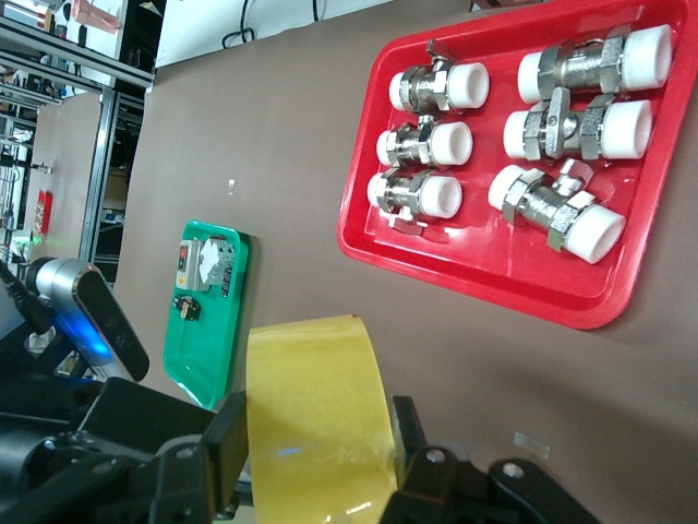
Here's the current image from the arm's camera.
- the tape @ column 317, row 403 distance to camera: 14.6 cm
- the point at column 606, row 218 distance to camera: 30.0 cm
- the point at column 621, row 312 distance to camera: 32.2 cm
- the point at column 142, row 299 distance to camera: 114.2 cm
